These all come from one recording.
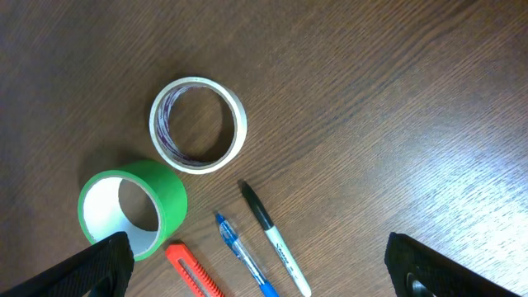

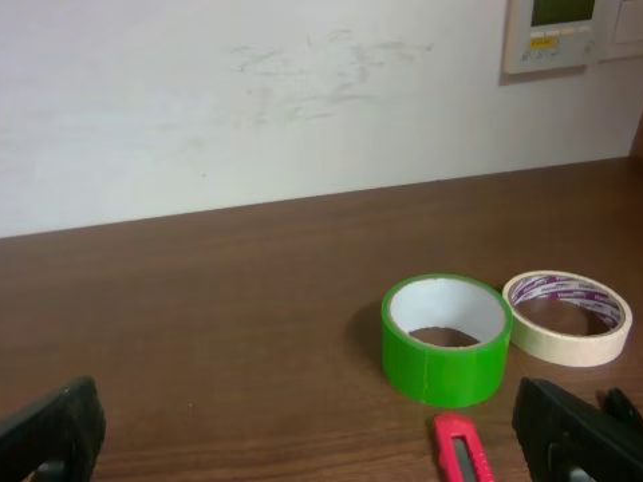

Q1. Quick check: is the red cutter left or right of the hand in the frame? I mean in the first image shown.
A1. left

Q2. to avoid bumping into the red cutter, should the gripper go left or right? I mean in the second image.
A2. left

